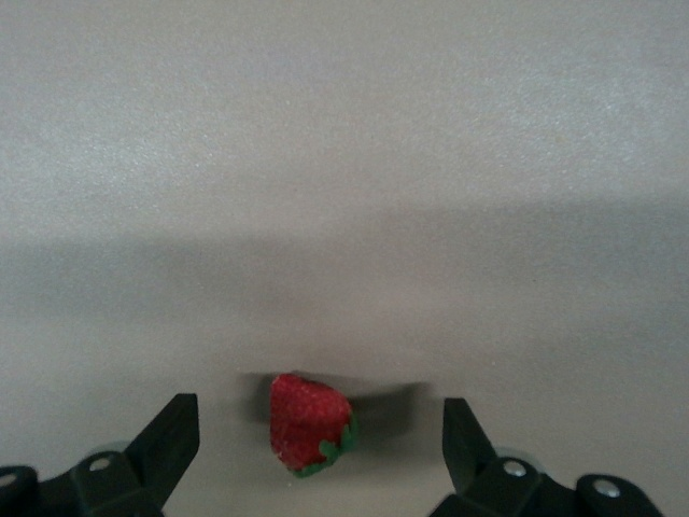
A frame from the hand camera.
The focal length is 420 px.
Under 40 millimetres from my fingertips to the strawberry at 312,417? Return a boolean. true
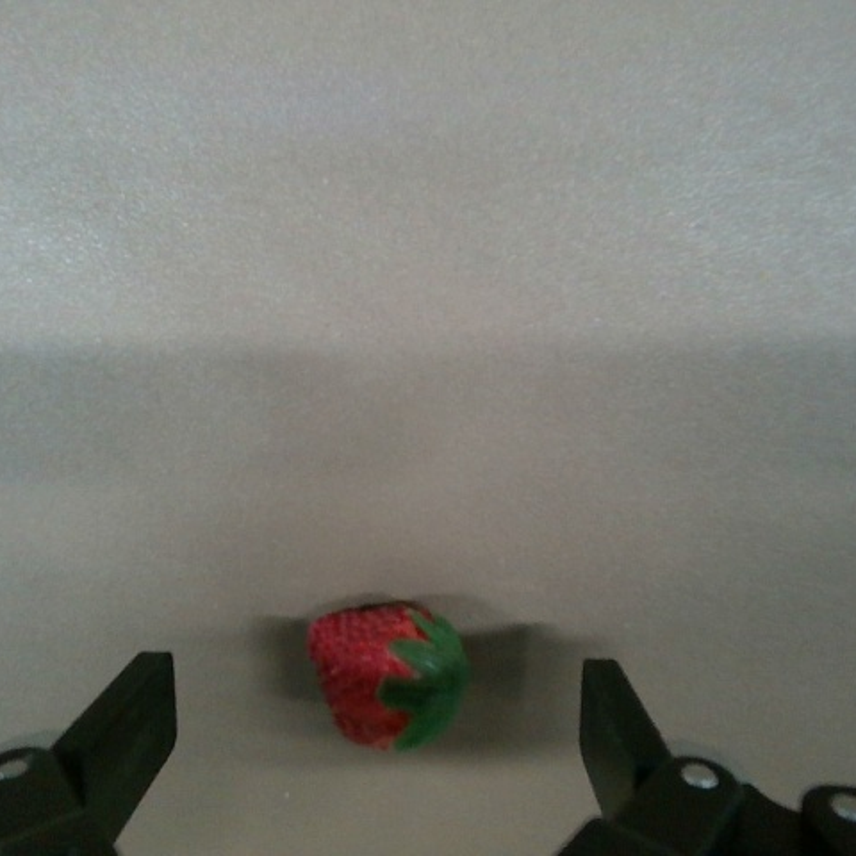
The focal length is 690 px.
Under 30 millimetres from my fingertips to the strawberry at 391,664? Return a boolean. true
